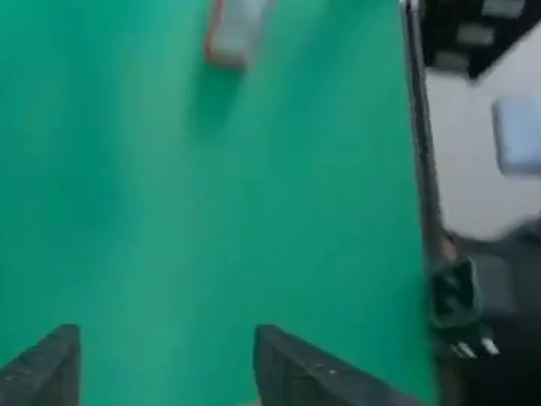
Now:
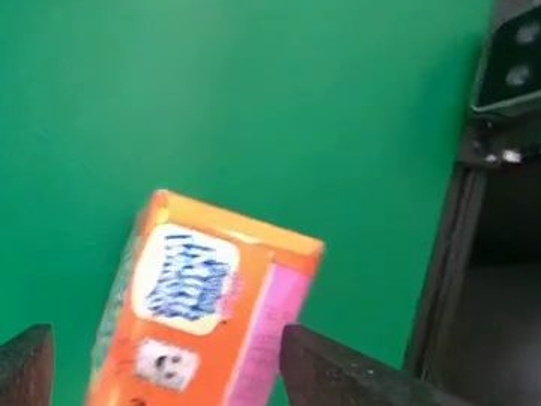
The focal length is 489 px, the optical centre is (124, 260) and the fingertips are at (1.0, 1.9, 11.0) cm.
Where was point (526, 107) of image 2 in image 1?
[465, 322]
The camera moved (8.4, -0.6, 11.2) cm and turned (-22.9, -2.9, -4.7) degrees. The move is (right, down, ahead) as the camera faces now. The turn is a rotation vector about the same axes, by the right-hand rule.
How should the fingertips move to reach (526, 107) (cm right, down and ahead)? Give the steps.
Same point in image 1: (465, 322)
Lens distortion: small
With the camera's turn undone = (465, 322) rotated by (22.9, 2.9, 4.7) degrees = (512, 153)
Disparity in y = 153 - 107 = 46 px
Pixels from centre = 153 - 260 = -107 px
Depth = (focal length * move down - pixels from centre * move ahead) / disparity = (489 * (-0.6) - (-107) * 11.2) / 46 = (-293.4 - (-1198.4)) / 46 = 905 / 46 = 19.7 cm
Right of the camera: about 16.4 cm
Down from the camera: about -6.2 cm
From the fingertips = (right, down, depth) - fingertips = (16.4, -6.2, 19.7) - (1.0, 1.9, 11.0) = (15.4, -8.1, 8.7) cm
Between the fingers? no
